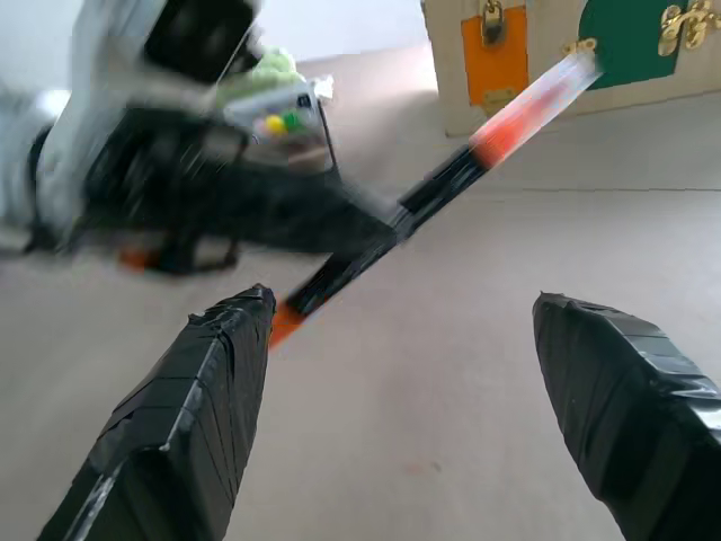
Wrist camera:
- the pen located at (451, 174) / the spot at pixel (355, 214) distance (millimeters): 33
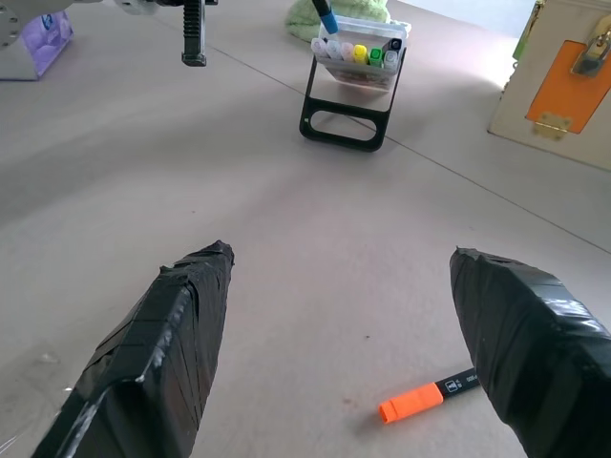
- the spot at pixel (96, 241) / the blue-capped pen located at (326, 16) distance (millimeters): 234
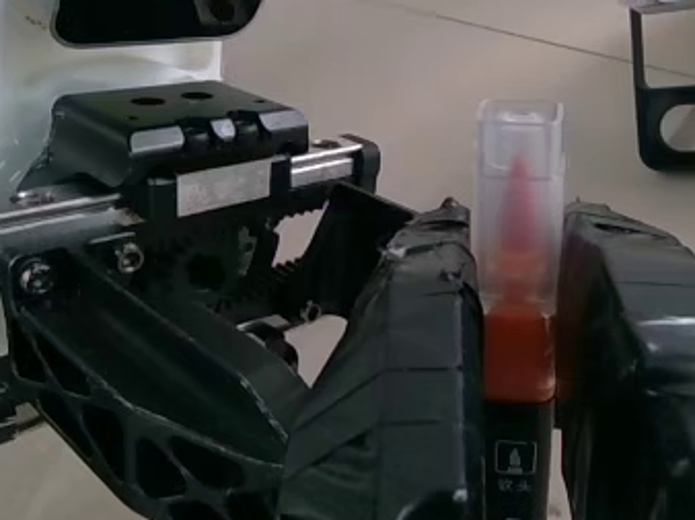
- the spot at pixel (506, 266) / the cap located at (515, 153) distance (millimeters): 12
